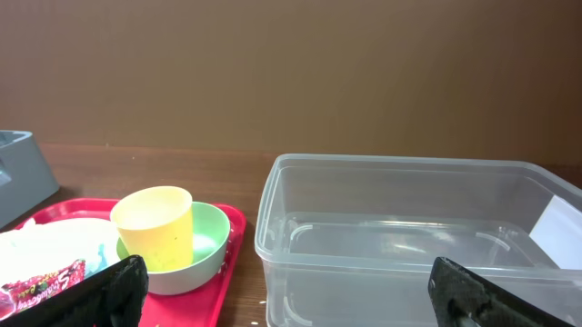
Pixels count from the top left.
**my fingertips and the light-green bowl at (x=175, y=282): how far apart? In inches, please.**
9.1 inches

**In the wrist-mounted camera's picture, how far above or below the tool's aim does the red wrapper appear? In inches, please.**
down: 6.1 inches

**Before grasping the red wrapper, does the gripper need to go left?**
yes

